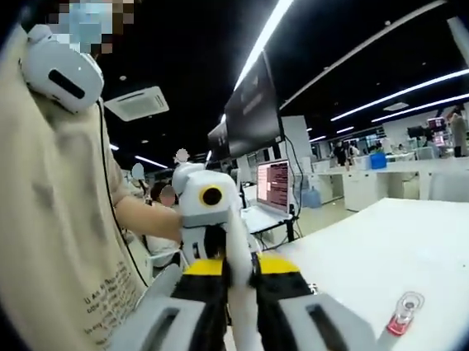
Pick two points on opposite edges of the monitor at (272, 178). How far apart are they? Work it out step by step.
Real span ≈ 21.5 cm
Opposite edges: (272, 161), (272, 207)
Span in the image = 207 - 161 = 46 px
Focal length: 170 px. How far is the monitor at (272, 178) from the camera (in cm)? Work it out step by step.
Distance = focal length * real span / span in the image = 170 * 21.5 / 46 = 79.5 cm
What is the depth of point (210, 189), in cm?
19.6
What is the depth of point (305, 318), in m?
0.044
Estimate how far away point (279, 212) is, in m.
0.748
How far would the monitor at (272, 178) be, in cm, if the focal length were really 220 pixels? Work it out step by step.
Distance = focal length * real span / span in the image = 220 * 21.5 / 46 = 102.8 cm
